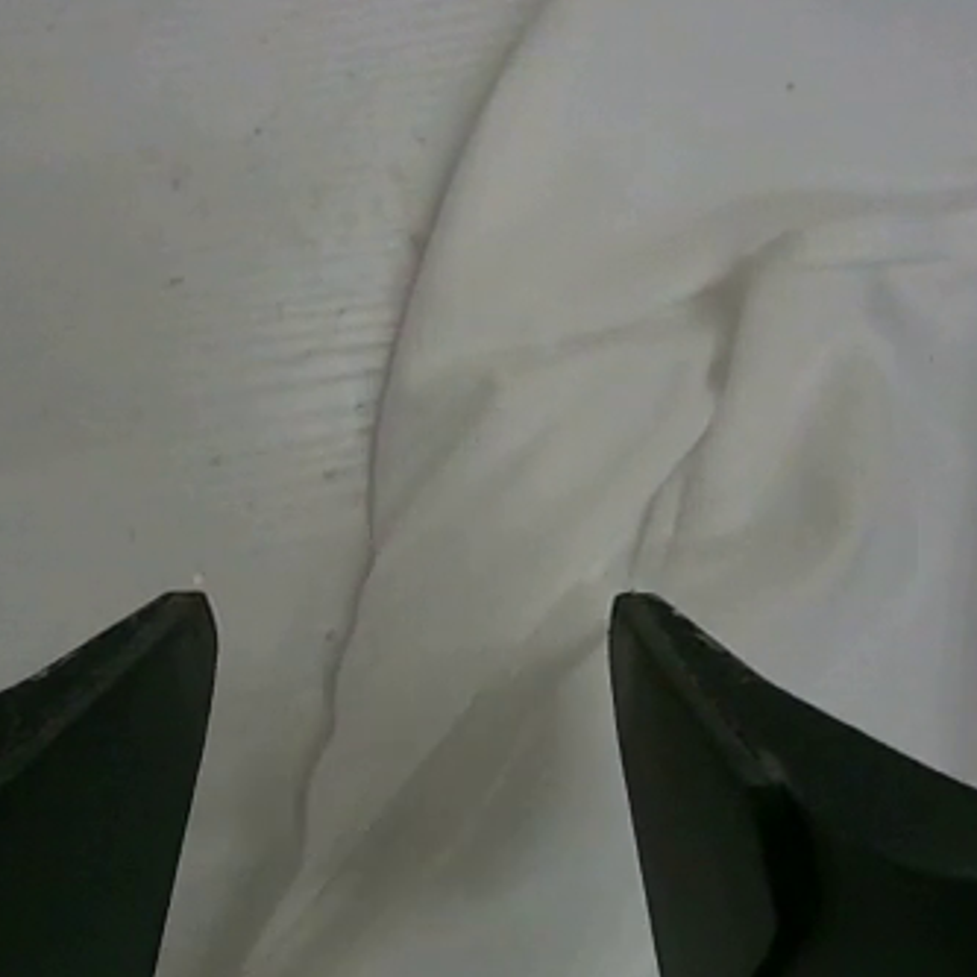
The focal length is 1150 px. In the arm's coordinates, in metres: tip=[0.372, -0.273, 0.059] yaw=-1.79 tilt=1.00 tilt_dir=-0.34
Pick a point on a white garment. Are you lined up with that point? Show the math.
White garment: at (858, 318)
Where the gripper would land if lowered straight down: (366, 621)
Error right in the picture ≈ 0.090 m
Error up in the picture ≈ 0.055 m
Picture right, in the arm's axes = (cos(yaw), sin(yaw)) = (cos(-1.79), sin(-1.79)) = (-0.217, -0.976)
Picture up, in the arm's axes = (-sin(yaw), cos(yaw)) = (0.976, -0.217)
Move = error right × picture right + error up × picture up = 0.090 × (-0.217, -0.976) + 0.055 × (0.976, -0.217) = (0.034, -0.100) m
Target = tip + move = (0.372, -0.273) + (0.034, -0.100) = (0.406, -0.373) m
Distance to move = √(0.034² + (-0.100)²) = 0.106 m
Lined up (within 0.02 m)? 0.106 ≥ 0.02, so no
